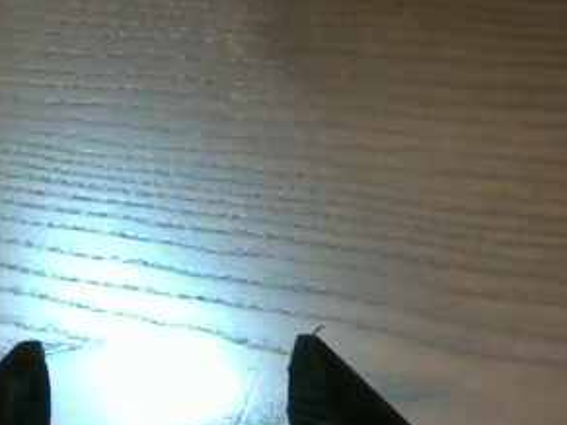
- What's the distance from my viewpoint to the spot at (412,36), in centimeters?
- 18.6 centimeters
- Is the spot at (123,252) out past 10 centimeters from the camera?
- yes
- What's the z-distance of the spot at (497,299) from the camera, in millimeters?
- 211 millimeters
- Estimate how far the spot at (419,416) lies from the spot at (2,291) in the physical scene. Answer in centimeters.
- 14.2 centimeters
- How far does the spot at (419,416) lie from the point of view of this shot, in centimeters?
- 22.1 centimeters
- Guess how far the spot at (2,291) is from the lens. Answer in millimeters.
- 201 millimeters
